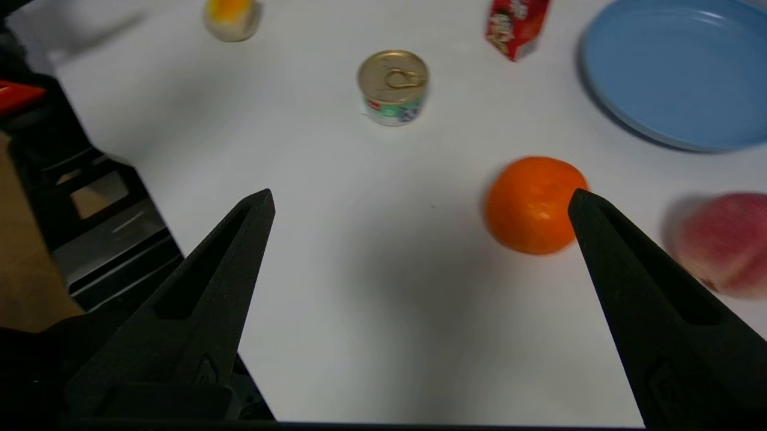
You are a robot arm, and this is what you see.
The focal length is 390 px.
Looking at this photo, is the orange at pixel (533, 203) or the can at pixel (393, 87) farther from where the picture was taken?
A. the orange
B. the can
B.

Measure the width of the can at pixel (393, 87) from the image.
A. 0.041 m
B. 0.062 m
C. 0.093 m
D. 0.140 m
B.

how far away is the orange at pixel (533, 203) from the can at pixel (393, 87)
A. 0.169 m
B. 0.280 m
A.

